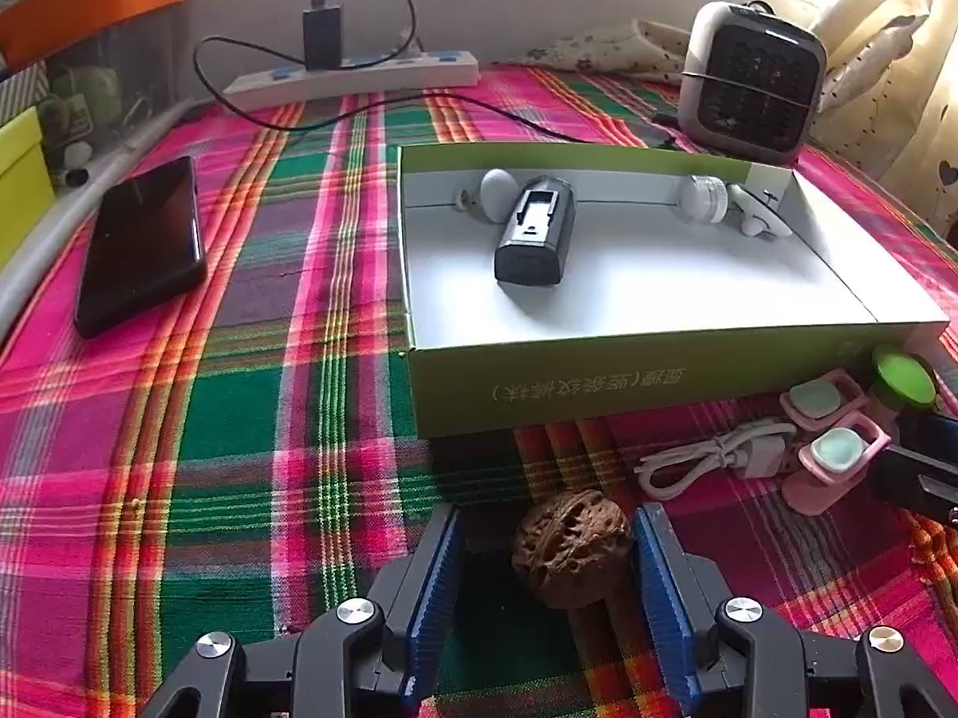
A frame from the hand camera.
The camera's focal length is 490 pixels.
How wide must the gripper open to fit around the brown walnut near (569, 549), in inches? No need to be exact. ~1 inch
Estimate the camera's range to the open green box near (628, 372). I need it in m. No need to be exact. ~0.14 meters
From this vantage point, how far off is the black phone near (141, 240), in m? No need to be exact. ~0.18 meters
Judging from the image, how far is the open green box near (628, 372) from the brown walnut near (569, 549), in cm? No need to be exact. ~5 centimeters
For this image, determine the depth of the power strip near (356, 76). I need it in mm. ~363 millimeters
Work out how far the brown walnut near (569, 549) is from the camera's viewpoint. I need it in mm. ~106 millimeters
